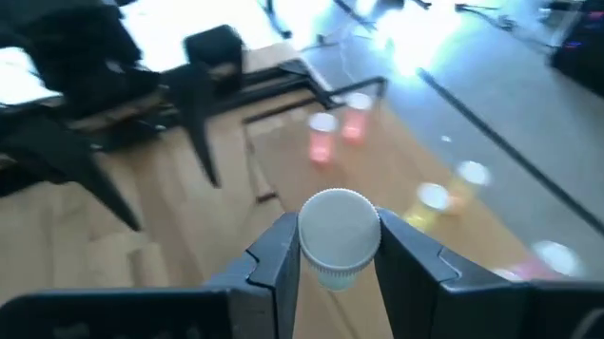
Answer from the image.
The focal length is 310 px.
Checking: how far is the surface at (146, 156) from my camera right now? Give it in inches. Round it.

21 in

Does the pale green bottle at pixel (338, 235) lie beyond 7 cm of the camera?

yes

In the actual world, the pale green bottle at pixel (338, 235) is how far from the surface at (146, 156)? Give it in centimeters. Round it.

53 cm

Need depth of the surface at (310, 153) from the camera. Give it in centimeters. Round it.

36 cm

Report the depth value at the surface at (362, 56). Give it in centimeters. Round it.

220 cm

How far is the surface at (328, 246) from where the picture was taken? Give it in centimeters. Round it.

9 cm

